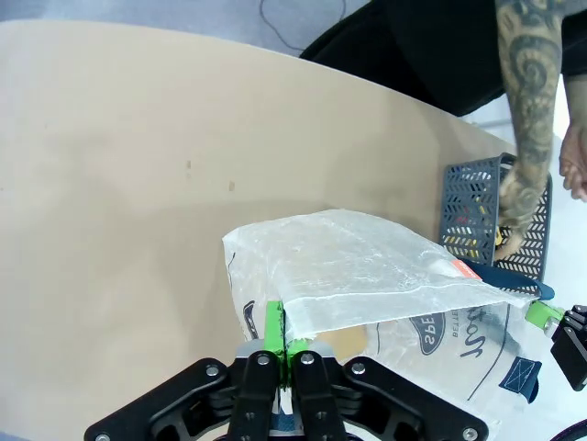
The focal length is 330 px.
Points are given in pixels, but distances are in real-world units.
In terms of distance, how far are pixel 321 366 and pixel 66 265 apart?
0.248m

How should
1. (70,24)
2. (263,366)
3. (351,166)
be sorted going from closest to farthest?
(263,366) < (70,24) < (351,166)

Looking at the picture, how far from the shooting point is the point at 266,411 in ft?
0.253

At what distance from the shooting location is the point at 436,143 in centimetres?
41.2

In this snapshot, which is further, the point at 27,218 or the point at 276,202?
the point at 276,202

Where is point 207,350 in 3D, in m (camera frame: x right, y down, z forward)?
(-0.089, 0.108, 0.299)

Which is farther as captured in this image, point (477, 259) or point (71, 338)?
point (477, 259)

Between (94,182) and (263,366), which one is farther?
(94,182)

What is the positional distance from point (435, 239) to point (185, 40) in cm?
38.1

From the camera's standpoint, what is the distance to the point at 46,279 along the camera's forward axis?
226 mm

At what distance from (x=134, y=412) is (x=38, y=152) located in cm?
25.6

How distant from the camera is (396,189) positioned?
0.386 meters

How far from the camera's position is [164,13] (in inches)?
41.84

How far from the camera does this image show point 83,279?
0.242 metres

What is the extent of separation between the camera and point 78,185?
0.235 m

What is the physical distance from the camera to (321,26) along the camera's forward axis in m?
1.355

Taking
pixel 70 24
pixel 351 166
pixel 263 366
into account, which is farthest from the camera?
pixel 351 166

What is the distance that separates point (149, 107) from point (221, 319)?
0.675 feet

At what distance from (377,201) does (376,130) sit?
3.33 inches

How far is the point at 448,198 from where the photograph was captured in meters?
0.409

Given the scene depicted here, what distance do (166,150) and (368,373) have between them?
0.251 metres

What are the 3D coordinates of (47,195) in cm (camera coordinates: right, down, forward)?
(-21.4, -3.6, 22.2)

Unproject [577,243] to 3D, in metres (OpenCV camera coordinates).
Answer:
(1.018, 0.021, 0.913)
